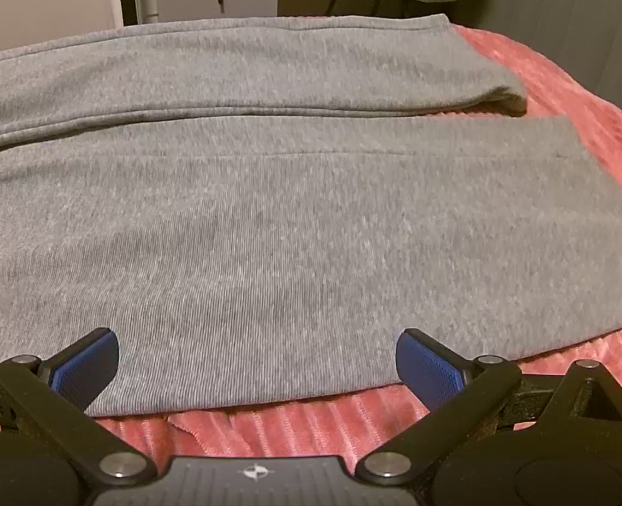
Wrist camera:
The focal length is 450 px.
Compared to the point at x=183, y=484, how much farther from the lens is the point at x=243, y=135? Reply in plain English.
The point at x=243, y=135 is more remote from the camera than the point at x=183, y=484 by 0.329 metres.

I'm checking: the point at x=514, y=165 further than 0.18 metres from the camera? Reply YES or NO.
YES

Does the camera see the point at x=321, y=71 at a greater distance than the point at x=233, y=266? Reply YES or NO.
YES

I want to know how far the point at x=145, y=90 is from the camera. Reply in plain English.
The z-distance from the camera to the point at x=145, y=90 is 0.433 metres.

